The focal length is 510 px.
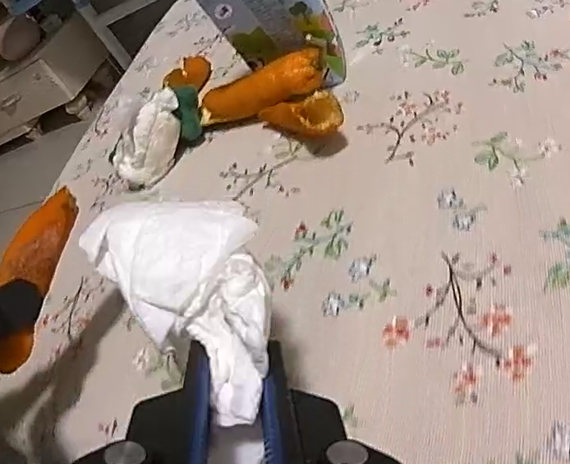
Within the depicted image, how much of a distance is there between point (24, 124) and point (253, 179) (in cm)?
175.3

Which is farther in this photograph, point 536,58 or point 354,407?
point 536,58

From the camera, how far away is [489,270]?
0.548 feet

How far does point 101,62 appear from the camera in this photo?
1.634 meters

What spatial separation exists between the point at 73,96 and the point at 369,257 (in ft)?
5.297

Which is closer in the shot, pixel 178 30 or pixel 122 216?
pixel 122 216

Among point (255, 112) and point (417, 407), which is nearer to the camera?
point (417, 407)

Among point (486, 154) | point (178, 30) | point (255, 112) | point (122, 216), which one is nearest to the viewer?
point (122, 216)

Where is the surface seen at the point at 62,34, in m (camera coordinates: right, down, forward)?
(-0.732, -0.667, 1.474)

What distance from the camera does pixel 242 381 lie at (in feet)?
0.357

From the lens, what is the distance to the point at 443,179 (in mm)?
205

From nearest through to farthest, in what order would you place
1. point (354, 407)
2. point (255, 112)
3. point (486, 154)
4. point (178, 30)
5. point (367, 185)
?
point (354, 407), point (486, 154), point (367, 185), point (255, 112), point (178, 30)

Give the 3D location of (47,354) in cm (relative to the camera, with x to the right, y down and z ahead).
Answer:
(-12.5, 6.6, 24.0)

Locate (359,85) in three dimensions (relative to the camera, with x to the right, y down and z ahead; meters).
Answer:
(0.043, -0.084, 0.279)

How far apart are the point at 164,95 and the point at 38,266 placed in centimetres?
14.9

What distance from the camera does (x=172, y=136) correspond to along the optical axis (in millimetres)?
297

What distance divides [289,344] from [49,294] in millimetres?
170

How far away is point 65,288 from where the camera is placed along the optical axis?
274 millimetres

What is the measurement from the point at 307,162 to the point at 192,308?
0.500 ft

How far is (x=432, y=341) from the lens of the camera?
15.9 centimetres

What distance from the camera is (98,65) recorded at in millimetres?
1629

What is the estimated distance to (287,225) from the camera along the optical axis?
23.0cm

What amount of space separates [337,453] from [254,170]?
20.5cm
